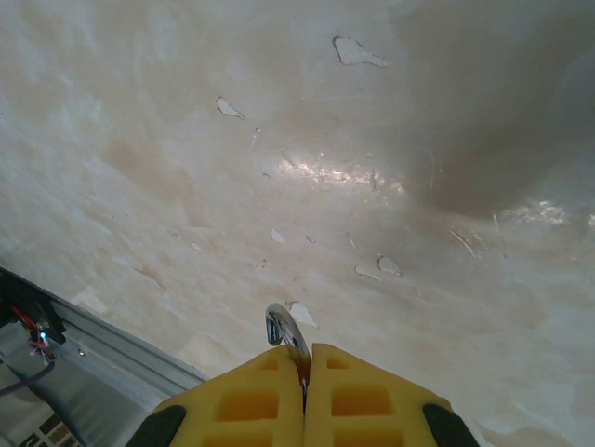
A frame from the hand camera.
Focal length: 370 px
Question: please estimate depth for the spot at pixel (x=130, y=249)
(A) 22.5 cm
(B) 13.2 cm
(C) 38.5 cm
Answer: A

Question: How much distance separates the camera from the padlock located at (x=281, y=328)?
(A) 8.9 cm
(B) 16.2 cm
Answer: A

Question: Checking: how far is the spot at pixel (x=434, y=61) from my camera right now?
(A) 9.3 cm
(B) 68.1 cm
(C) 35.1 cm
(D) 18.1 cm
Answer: A

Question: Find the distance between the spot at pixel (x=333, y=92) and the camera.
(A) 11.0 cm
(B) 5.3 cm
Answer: A

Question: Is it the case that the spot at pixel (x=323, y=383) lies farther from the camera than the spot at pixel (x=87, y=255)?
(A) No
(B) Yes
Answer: A

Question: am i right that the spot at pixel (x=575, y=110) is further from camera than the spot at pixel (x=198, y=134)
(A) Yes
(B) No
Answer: B

